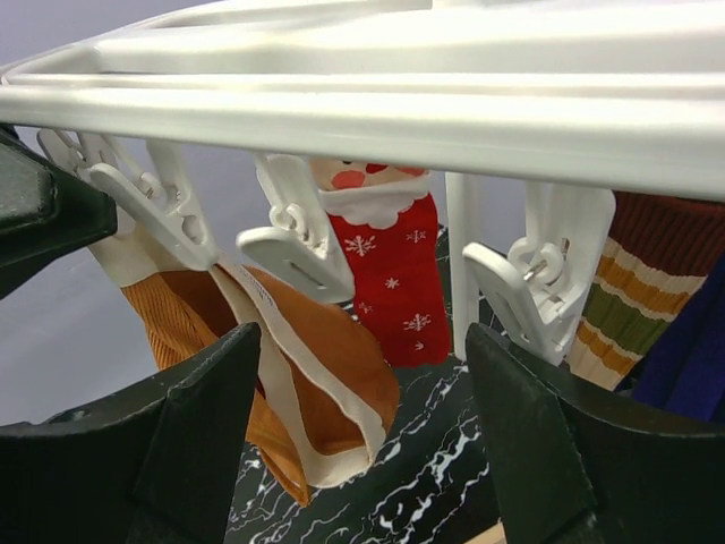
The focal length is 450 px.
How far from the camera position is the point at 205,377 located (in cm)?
10.0

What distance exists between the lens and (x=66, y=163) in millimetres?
152

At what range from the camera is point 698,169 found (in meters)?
0.063

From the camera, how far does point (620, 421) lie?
70 mm

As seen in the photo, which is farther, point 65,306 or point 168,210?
point 65,306

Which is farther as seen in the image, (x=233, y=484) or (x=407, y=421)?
(x=407, y=421)

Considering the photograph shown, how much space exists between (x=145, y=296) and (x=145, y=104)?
8.9 centimetres

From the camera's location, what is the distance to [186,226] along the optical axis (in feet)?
0.514

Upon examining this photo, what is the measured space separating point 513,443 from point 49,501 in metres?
0.090

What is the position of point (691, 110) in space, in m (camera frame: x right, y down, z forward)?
(0.046, -0.024, 0.063)

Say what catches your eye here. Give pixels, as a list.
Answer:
- striped sock (623, 295)
- orange sock (306, 385)
- red snowflake sock (391, 272)

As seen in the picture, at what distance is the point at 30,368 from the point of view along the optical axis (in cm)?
61.4

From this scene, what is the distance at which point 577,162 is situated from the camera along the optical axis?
0.230 ft

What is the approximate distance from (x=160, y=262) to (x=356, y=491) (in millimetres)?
414

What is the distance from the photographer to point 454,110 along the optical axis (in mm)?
77

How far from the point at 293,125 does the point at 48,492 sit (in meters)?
0.074

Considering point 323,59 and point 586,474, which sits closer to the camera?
point 586,474

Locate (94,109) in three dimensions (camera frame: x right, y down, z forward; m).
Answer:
(-0.077, -0.047, 0.124)
